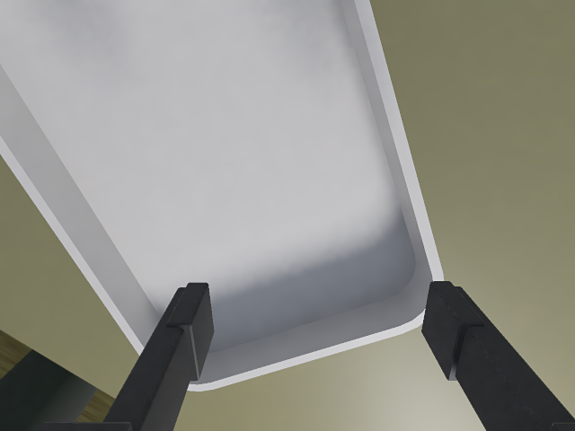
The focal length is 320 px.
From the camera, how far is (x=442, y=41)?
0.150 metres

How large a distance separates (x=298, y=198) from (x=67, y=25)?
0.448 feet

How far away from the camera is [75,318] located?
0.208 metres

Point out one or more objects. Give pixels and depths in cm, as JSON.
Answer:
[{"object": "tray", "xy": [222, 168], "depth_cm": 16.9}]

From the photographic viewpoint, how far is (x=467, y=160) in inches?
6.62

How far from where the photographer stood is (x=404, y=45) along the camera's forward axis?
151mm

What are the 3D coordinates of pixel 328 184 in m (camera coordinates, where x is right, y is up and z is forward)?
(0.022, 0.017, 0.171)

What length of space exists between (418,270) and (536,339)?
0.101 meters

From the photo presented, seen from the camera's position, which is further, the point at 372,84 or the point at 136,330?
the point at 136,330

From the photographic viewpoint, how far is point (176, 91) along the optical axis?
0.157 m

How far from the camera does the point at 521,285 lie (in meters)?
0.193

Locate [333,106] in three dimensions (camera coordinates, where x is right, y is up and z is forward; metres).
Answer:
(0.023, 0.054, 0.158)

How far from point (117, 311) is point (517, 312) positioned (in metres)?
0.237

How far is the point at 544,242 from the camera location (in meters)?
0.183

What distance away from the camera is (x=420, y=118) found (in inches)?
6.36

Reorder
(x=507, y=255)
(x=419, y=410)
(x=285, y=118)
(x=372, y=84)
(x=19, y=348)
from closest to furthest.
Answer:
1. (x=372, y=84)
2. (x=285, y=118)
3. (x=507, y=255)
4. (x=419, y=410)
5. (x=19, y=348)

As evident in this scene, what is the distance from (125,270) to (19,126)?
0.089 meters

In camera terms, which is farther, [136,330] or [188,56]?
[136,330]
